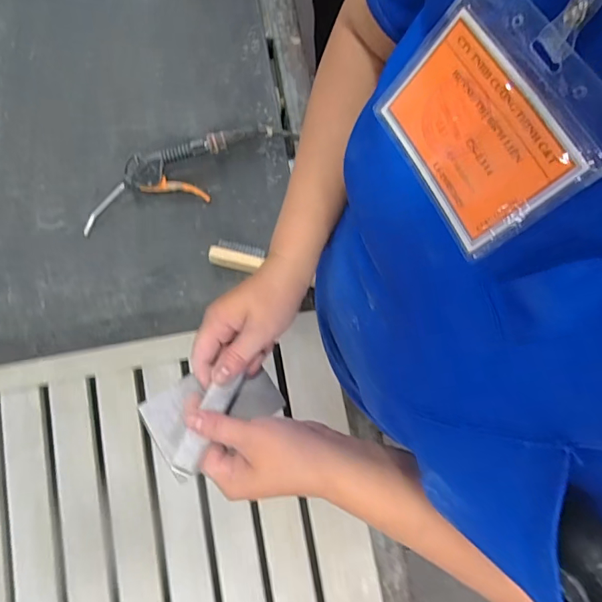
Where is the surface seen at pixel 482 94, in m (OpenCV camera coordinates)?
(0.080, -0.091, 0.201)

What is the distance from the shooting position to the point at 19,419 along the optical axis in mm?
595

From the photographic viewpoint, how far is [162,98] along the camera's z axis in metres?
0.709

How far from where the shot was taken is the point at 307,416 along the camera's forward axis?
60.0 cm

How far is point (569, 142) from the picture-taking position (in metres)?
0.180

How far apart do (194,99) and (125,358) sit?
0.412 m

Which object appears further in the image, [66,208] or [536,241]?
[66,208]

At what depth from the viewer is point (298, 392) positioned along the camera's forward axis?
591mm

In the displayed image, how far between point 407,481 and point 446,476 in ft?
0.393

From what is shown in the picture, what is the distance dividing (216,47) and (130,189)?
275mm

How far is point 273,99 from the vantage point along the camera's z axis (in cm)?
71.3

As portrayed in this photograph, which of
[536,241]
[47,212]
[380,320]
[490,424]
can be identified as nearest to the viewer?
[536,241]

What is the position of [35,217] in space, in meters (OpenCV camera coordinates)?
(-0.399, -0.126, 0.676)

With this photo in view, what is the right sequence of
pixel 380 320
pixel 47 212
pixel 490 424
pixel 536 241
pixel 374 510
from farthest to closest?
pixel 47 212
pixel 374 510
pixel 380 320
pixel 490 424
pixel 536 241

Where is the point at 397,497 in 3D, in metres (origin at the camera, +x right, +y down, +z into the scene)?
(0.068, 0.138, 0.349)

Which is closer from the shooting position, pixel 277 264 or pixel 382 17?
pixel 382 17

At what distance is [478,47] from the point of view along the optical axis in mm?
198

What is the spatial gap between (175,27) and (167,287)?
0.429 m

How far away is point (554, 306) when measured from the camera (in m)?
0.191

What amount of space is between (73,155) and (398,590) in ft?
2.551

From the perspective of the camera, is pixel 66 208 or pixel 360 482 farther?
pixel 66 208

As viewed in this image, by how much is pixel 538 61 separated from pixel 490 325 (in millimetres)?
111

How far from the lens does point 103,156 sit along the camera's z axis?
0.694m
